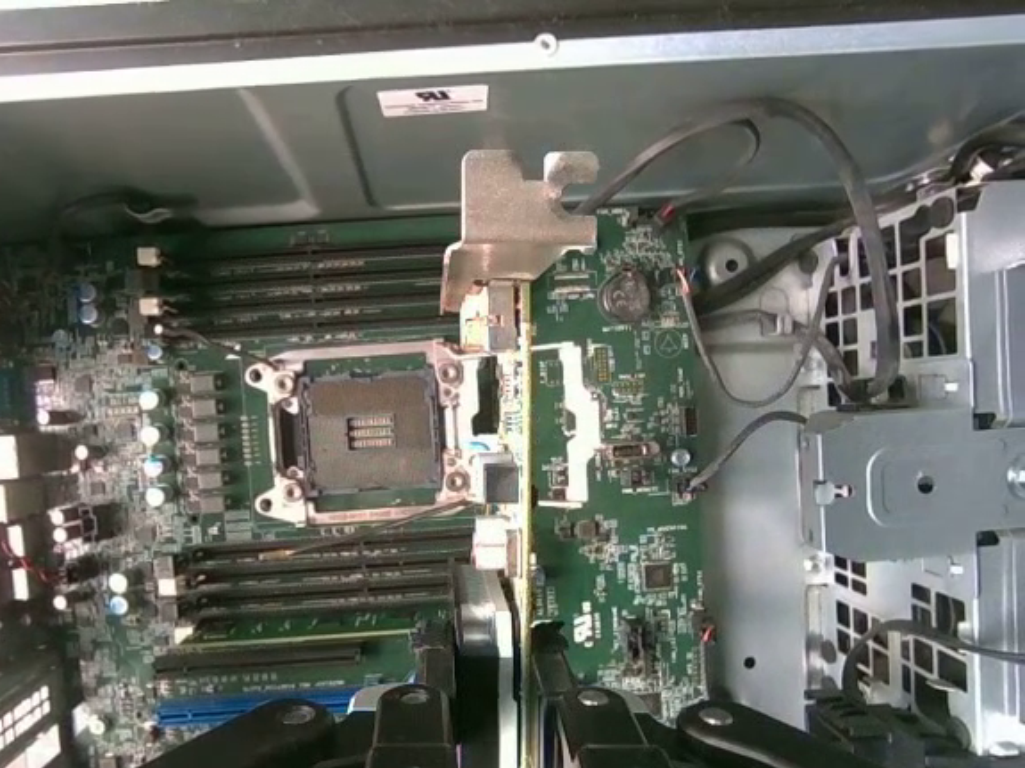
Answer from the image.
<question>Which way along the image's horizontal axis does the empty CPU socket need to go to meet the drive cage? Reply with left or right. Return JSON.</question>
<answer>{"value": "right"}</answer>
<question>Taking the drive cage as the fixed target, in which direction, right or left, must the motherboard @ 633,464 travel within the frame? Return JSON.</question>
<answer>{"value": "right"}</answer>
<question>Fingers open to 20 cm. Is the empty CPU socket too wide for them? Return JSON.</question>
<answer>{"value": false}</answer>
